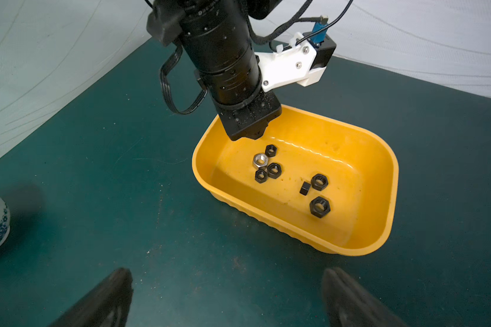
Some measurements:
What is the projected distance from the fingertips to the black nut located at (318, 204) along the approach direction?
About 18.2 cm.
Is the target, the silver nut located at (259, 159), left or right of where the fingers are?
Right, I think.
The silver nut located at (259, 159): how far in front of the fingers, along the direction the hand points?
24.6 cm more.
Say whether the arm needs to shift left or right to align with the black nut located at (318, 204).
Easy: right.
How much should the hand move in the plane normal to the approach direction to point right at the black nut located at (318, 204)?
The alignment correction needed for the black nut located at (318, 204) in the tool frame is 14.0 cm to the right and 9.0 cm down.
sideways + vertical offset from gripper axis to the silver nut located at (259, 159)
The in-plane displacement from the gripper axis to the silver nut located at (259, 159) amounts to 5.9 cm to the right and 5.2 cm down.
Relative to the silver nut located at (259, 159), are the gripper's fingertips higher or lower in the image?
In the image, the gripper's fingertips appear lower than the silver nut located at (259, 159).
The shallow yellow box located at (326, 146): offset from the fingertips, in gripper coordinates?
Shift 16.1 cm to the right, 2.5 cm down and 23.6 cm forward.
